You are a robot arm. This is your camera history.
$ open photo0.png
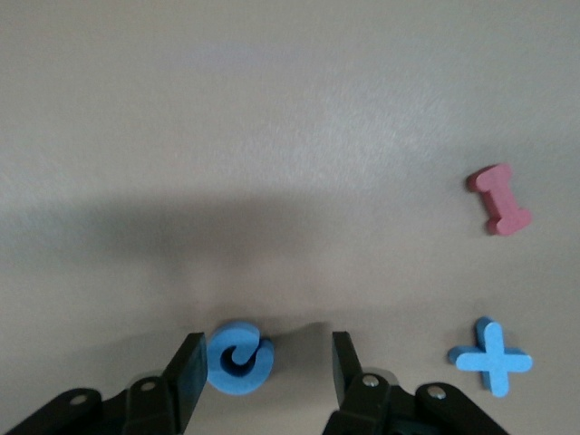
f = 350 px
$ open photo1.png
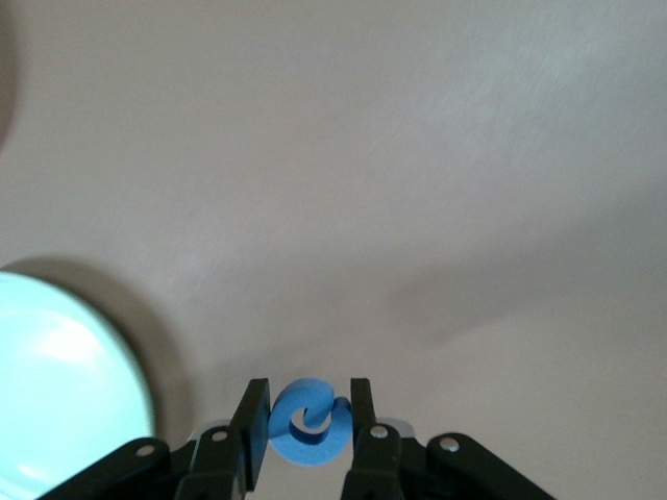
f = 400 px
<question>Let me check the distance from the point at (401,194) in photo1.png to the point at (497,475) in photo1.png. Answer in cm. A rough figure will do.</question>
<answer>17</answer>
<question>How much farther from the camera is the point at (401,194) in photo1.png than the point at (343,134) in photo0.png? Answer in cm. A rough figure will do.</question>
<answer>8</answer>
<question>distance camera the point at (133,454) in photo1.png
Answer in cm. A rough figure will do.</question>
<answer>10</answer>
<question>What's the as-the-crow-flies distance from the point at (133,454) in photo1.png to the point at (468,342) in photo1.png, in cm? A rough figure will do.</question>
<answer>19</answer>
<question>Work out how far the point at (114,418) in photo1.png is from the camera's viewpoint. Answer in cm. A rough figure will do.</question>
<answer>27</answer>
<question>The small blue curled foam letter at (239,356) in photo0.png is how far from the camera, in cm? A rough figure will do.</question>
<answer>16</answer>
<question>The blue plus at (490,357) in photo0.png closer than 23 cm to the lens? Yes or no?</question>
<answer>yes</answer>
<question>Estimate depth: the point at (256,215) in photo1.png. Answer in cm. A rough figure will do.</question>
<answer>25</answer>
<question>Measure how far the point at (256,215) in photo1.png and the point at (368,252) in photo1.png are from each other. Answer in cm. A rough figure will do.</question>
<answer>7</answer>
